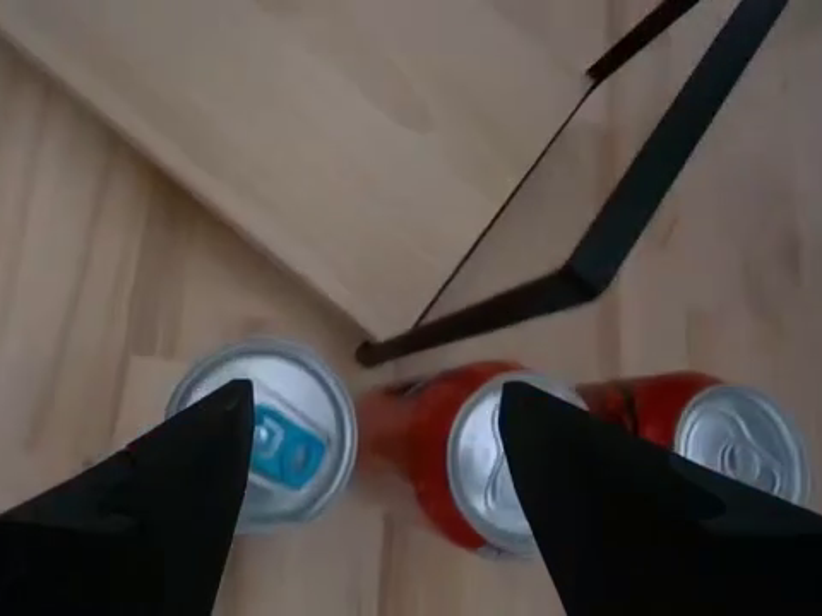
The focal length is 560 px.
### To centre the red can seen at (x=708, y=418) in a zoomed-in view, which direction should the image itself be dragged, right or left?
left

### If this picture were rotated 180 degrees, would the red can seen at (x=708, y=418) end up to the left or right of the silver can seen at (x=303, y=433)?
left

